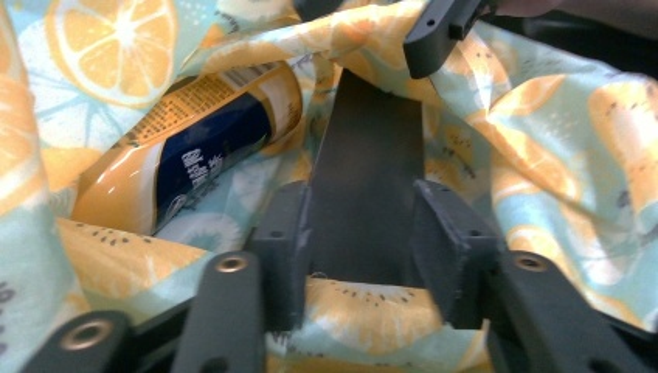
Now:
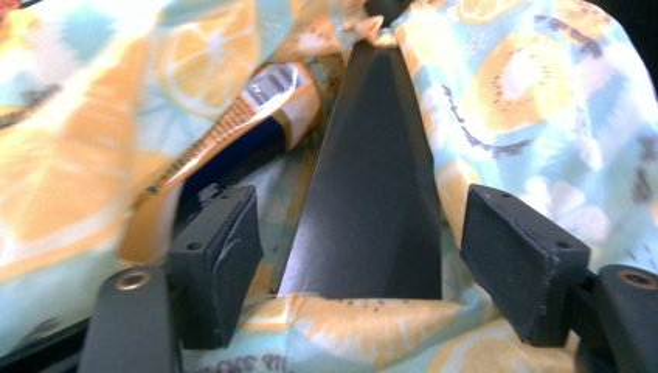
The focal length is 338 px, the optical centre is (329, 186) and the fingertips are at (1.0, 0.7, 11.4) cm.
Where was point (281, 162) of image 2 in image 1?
[275, 158]
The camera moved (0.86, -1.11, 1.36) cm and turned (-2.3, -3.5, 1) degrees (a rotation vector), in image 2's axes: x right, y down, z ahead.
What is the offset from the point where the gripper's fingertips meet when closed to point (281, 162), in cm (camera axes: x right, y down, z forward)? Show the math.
Match in image 1: (275, 158)
Lens distortion: small
With the camera's turn undone = (275, 158) rotated by (2.3, 3.5, -1) degrees = (295, 145)
Shift in y = 145 - 162 = -17 px
Pixels from centre = 145 - 186 = -41 px
Depth = (focal length × move down - pixels from centre × move ahead) / shift = (338 × (-1.11) - (-41) × 1.36) / (-17) = (-375.18 - (-55.76)) / (-17) = -319.42 / (-17) = 18.8 cm
Right of the camera = (x - centre x) × depth / focal length = (281 - 329) × 18.8 / 338 = -2.7 cm
Down from the camera = (y - centre y) × depth / focal length = (162 - 186) × 18.8 / 338 = -1.3 cm
From the fingertips = (right, down, depth) - fingertips = (-2.7, -1.3, 18.8) - (1.0, 0.7, 11.4) = (-3.7, -2.0, 7.4) cm
Between the fingers? no
